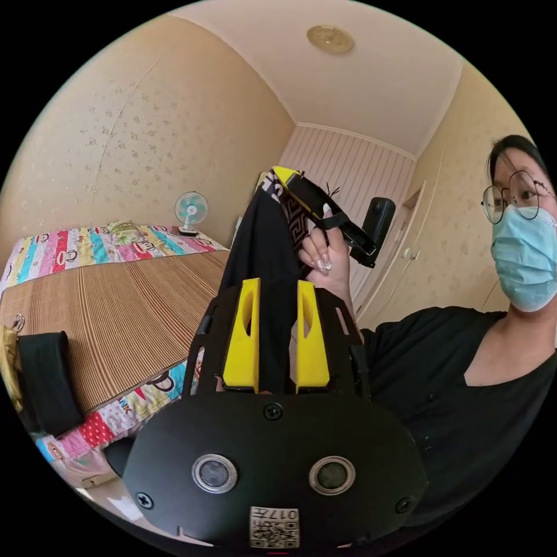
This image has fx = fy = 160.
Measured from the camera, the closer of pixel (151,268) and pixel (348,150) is pixel (151,268).
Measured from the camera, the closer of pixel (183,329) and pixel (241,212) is pixel (183,329).
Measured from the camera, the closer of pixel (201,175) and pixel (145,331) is pixel (145,331).
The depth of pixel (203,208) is 1.50 metres.
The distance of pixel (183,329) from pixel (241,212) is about 2.32 metres.
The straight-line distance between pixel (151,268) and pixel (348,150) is 3.10 metres.
